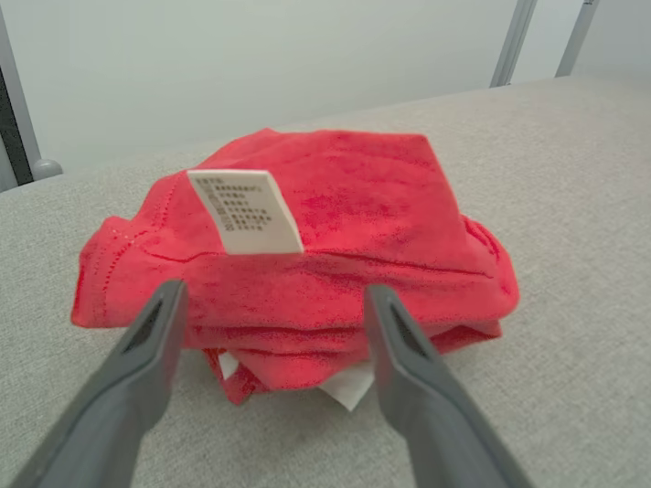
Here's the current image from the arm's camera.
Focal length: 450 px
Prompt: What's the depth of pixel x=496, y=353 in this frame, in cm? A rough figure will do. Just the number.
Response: 23

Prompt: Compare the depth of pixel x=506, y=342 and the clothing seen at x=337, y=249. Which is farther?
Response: pixel x=506, y=342

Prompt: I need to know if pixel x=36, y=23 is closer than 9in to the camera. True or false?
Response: False.

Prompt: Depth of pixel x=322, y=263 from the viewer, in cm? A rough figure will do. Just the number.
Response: 14

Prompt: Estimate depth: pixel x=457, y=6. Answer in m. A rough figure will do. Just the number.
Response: 0.95

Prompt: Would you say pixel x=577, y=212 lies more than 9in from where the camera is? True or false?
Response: True.

